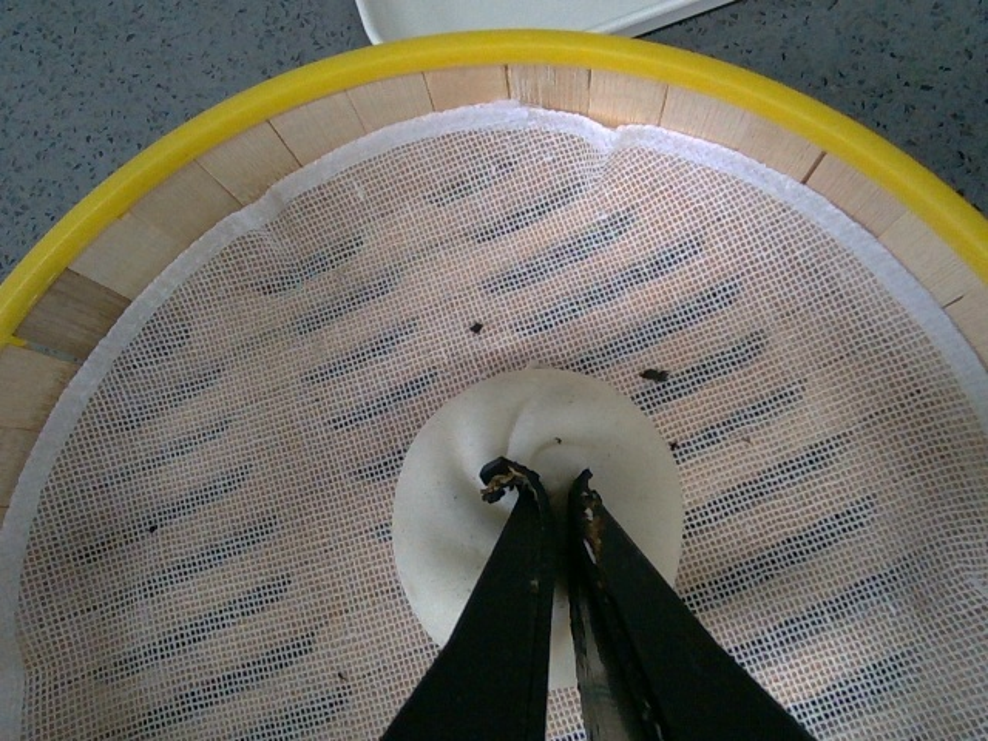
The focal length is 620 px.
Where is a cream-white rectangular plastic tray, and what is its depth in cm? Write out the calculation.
Location: (399, 23)
Opposite edges: (363, 21), (673, 21)
Apparent span = 673 - 363 = 310 px
Actual span: about 9.6 cm
Depth = focal length * actual span / apparent span = 620 * 9.6 / 310 = 19.2 cm
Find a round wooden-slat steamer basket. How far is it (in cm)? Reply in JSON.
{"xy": [210, 169], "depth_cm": 13.1}
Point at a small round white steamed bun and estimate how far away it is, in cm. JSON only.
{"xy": [561, 423], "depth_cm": 10.3}
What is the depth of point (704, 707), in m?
0.058
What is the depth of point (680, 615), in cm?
6.9
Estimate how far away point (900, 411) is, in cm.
12.4
